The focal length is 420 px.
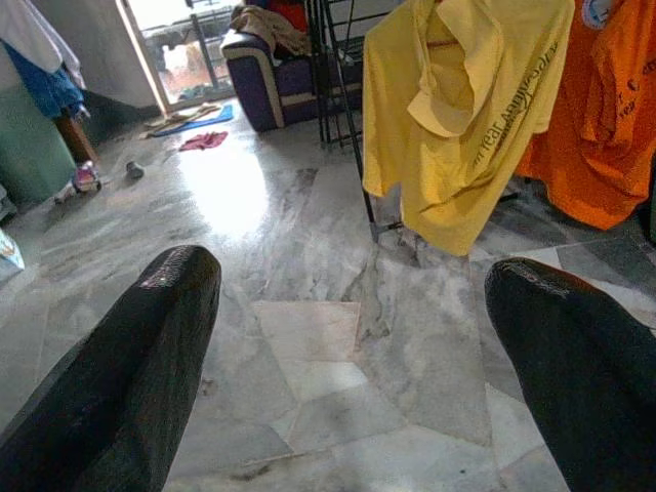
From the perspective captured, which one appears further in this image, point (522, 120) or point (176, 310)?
point (522, 120)

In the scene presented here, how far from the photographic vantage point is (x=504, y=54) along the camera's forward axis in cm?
68.7

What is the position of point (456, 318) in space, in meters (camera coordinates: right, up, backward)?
(0.315, -0.182, -1.036)

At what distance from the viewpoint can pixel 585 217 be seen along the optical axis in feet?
3.278

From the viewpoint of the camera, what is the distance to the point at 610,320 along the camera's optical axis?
0.067 meters

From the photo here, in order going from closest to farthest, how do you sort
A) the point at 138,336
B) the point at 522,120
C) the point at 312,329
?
the point at 138,336, the point at 522,120, the point at 312,329

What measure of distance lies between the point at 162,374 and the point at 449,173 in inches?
32.64

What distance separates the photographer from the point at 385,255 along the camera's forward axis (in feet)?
4.195

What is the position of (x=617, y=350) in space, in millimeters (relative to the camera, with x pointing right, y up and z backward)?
(43, -16, -62)

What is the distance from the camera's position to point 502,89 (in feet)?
2.335

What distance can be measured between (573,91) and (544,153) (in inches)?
6.25

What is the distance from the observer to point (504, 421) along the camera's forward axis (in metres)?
0.813

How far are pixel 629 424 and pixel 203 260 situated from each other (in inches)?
3.15

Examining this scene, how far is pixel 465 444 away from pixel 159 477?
0.848 meters

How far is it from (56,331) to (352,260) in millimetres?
918

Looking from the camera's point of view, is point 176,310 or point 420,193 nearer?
point 176,310

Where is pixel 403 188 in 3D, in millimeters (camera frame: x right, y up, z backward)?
(162, 129, -929)

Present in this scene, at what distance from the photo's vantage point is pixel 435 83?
2.485 feet

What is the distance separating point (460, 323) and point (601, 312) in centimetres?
100.5

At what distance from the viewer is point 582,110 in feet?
2.811

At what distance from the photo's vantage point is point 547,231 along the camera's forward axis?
1.245 m

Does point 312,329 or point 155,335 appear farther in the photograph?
point 312,329

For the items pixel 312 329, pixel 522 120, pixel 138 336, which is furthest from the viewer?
pixel 312 329
